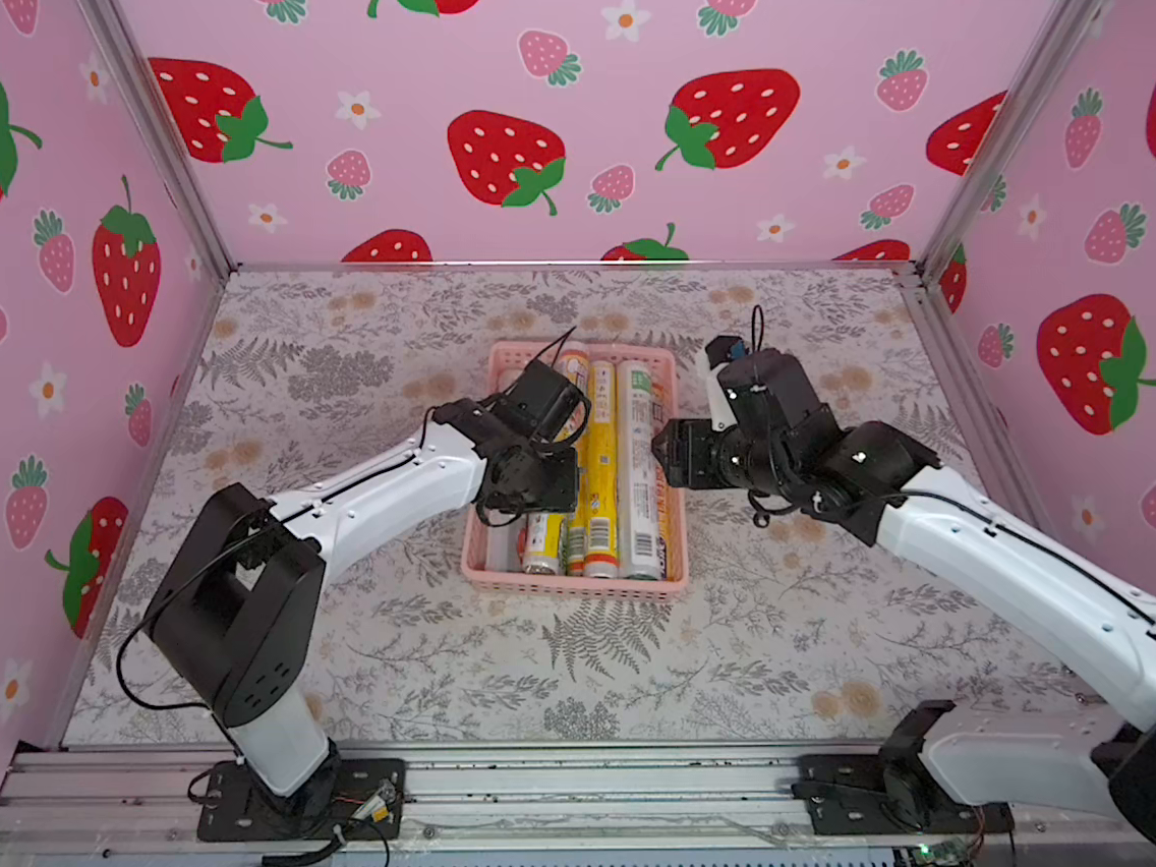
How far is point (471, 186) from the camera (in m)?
1.162
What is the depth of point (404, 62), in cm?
99.2
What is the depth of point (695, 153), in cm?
110.7
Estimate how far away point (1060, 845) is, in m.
0.729
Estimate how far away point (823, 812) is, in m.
0.742
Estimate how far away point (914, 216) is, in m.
1.200
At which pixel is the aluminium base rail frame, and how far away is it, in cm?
(724, 822), 74.2 cm
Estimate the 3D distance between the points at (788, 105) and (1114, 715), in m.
0.829
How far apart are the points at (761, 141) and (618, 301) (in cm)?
32.3
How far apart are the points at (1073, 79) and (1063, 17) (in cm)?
8.6
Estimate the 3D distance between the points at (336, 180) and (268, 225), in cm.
15.0
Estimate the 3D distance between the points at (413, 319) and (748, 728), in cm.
72.1
